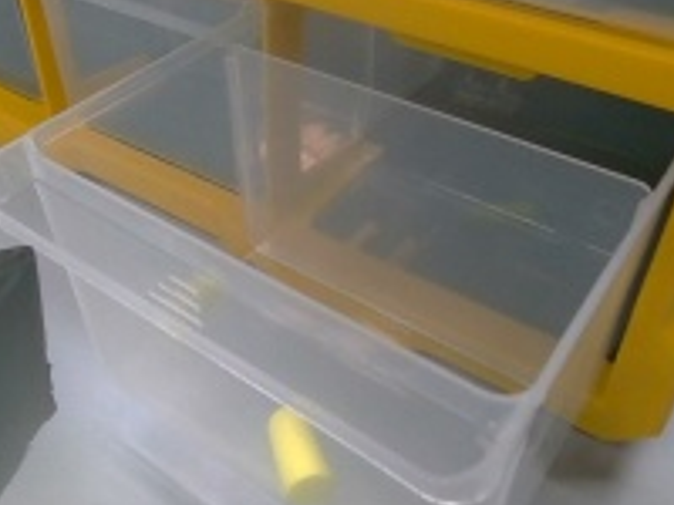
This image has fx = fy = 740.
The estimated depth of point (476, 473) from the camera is 4.0 in.
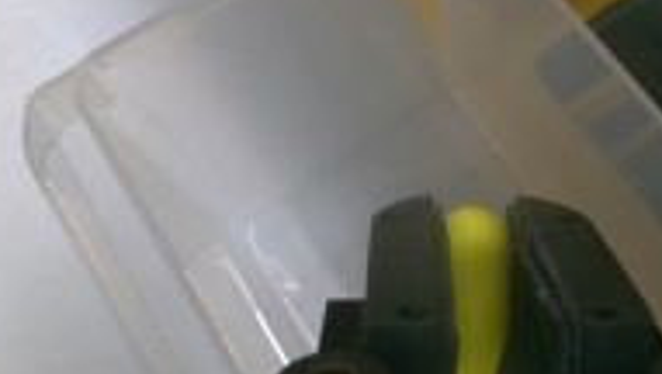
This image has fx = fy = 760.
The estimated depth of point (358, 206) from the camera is 8.2 in.
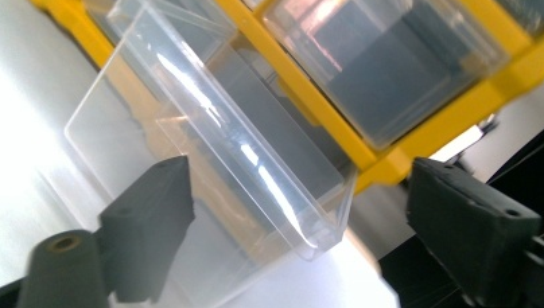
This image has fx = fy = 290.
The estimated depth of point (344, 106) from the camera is 7.1 in.
